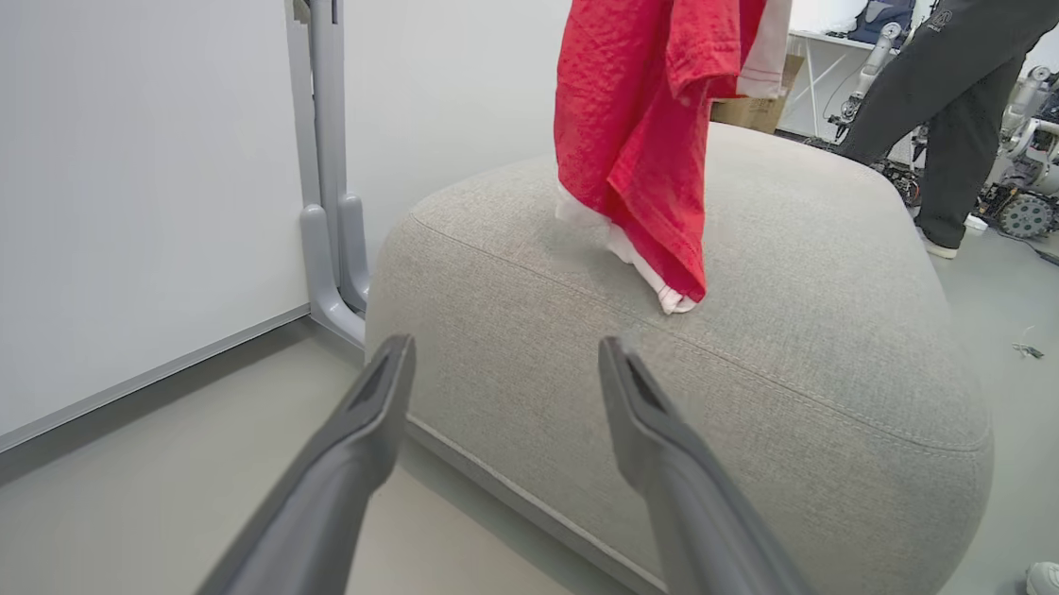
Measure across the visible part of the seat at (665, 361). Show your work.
Actual size ≈ 52.2 cm
Opposite edges: (369, 300), (992, 429)
Size in pixels = √((992 − 369)² + (429 − 300)²) = 636 px
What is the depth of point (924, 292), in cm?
41.6
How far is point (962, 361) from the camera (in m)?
0.34
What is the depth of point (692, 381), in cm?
33.2
